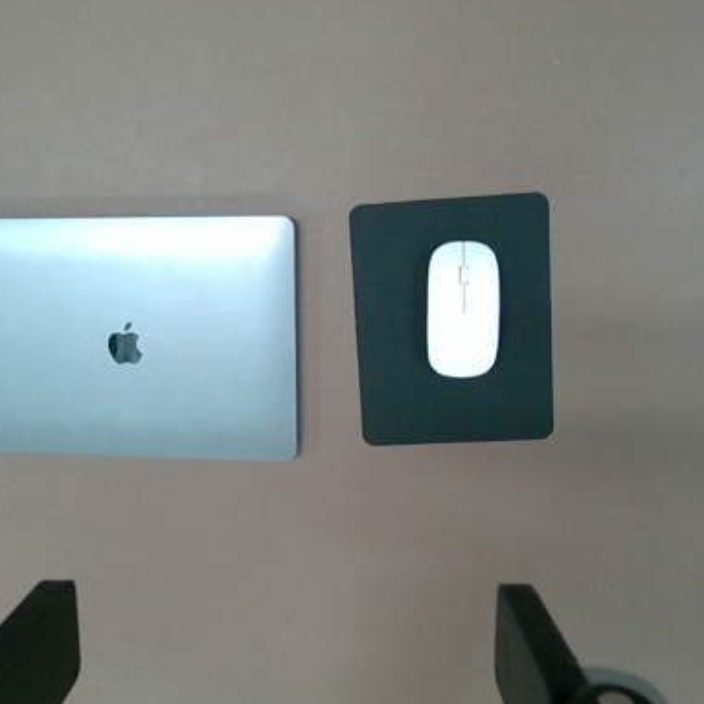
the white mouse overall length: 11.3 centimetres
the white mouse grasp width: 5.9 centimetres
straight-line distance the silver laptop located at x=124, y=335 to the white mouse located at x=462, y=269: 29.7 centimetres
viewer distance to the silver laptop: 62.6 centimetres
